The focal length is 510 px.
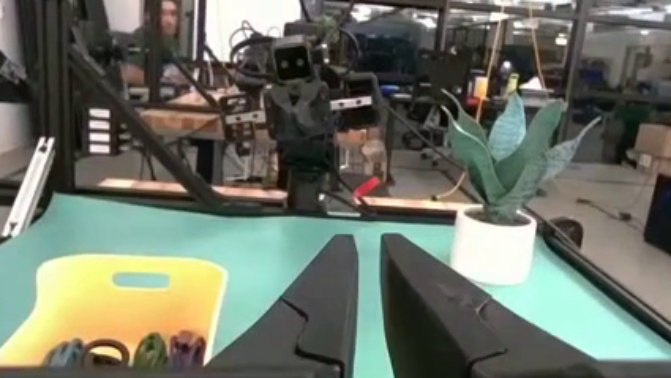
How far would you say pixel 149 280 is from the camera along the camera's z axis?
426 mm

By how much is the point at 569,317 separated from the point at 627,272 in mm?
2638

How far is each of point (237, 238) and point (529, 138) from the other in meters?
0.380

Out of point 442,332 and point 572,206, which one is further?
point 572,206

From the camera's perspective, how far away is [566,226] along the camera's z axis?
77.3 centimetres

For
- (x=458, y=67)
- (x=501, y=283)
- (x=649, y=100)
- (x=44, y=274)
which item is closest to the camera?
(x=44, y=274)

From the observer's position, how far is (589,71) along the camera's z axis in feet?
14.882

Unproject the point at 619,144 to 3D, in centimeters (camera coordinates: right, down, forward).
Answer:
(270.7, -42.3, 488.3)

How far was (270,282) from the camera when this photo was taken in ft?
1.872

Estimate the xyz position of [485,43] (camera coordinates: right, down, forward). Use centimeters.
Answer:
(128.5, -124.7, 437.5)

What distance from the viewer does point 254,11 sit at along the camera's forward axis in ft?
13.657

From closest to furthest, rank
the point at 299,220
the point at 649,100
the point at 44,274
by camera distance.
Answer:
1. the point at 44,274
2. the point at 299,220
3. the point at 649,100

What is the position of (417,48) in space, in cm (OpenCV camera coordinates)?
(66.7, -114.4, 415.5)

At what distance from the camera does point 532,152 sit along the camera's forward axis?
1.837 feet

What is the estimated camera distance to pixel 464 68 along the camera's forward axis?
387.5 cm

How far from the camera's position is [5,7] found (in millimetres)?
3432

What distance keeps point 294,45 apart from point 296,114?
9.4 cm

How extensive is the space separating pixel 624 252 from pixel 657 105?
227.2 centimetres

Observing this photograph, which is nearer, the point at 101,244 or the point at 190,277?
the point at 190,277

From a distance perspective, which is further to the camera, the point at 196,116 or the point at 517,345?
the point at 196,116

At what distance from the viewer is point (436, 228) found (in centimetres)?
76.8

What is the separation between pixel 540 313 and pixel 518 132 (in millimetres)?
225

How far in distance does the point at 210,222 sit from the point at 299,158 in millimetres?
155
